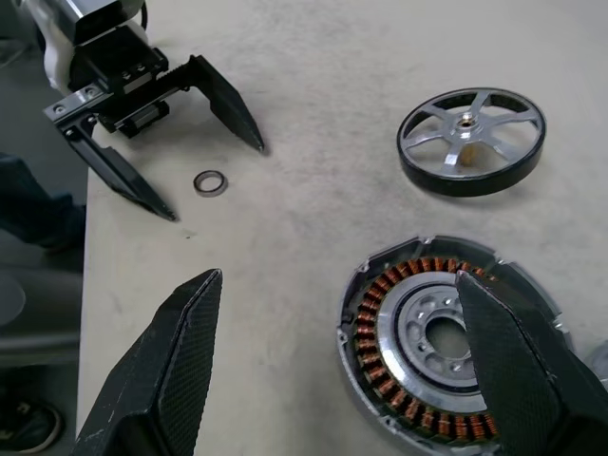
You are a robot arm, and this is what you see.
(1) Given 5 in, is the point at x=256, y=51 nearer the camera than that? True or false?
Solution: False
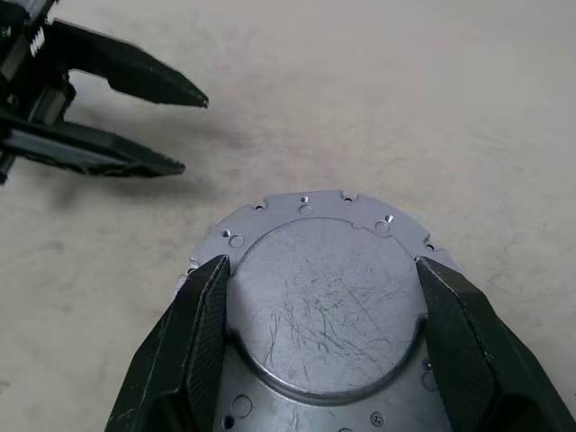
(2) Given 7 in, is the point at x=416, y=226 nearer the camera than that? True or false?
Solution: True
